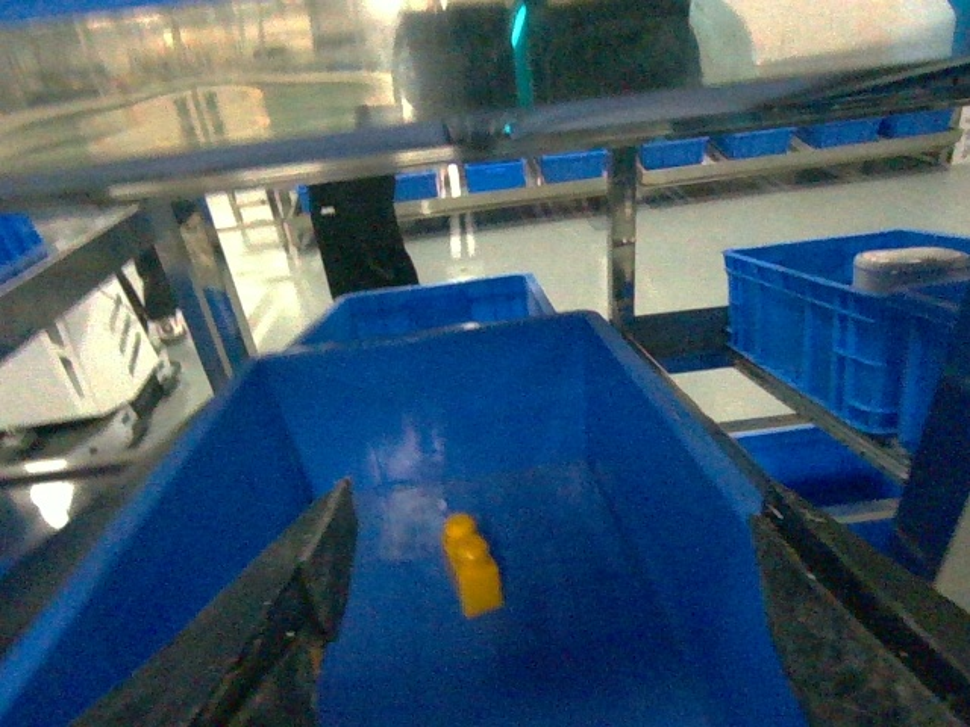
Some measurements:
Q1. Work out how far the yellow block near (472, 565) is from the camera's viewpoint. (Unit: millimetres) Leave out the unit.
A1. 465

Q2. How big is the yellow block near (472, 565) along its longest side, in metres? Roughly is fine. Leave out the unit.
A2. 0.08

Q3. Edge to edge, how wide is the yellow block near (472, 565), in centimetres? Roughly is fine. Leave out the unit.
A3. 4

